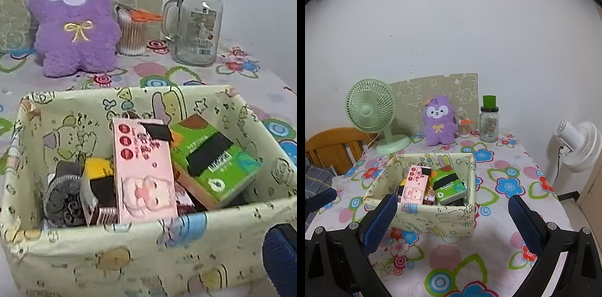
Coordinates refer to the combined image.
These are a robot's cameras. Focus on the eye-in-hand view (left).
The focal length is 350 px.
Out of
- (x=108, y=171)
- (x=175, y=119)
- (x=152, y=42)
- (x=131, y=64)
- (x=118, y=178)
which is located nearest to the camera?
(x=118, y=178)

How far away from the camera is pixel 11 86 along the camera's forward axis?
0.498 m

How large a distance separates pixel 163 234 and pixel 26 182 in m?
0.103

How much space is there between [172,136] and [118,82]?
0.919 feet

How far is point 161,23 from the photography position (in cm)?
64.8

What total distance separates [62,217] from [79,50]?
1.071ft

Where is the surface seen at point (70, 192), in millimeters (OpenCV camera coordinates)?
(-58, 34, 257)

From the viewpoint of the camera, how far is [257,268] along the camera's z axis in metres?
0.245

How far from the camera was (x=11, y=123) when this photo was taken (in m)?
0.420

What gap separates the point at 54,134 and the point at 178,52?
0.344 metres

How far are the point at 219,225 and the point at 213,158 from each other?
0.230ft

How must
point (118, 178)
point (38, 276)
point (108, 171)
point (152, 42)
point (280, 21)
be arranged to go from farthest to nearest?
1. point (280, 21)
2. point (152, 42)
3. point (108, 171)
4. point (118, 178)
5. point (38, 276)

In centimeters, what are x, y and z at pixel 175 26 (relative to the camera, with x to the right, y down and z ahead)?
(5.0, -21.1, 58.4)

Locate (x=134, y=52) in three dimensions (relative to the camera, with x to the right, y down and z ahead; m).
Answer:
(-0.025, -0.171, 0.610)

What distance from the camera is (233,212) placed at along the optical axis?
196 mm

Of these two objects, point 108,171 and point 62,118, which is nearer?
point 108,171

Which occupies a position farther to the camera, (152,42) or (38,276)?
(152,42)

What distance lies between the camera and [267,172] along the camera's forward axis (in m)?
0.257

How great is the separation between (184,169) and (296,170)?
0.262ft

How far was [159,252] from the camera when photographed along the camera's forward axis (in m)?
0.198

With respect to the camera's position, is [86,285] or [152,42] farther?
[152,42]

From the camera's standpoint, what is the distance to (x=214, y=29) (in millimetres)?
557

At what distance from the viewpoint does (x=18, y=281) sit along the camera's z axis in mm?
196
